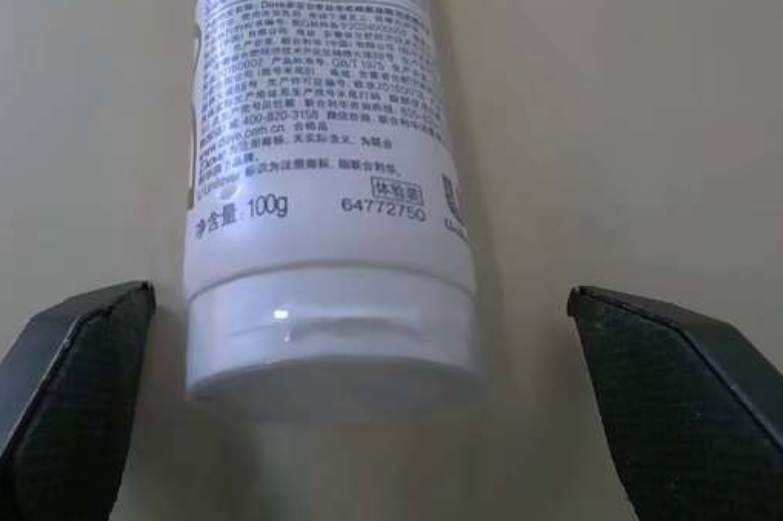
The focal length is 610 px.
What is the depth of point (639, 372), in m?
0.080
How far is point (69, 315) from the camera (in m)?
0.075
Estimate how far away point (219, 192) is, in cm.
9.1
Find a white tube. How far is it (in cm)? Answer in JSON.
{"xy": [331, 286], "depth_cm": 8.0}
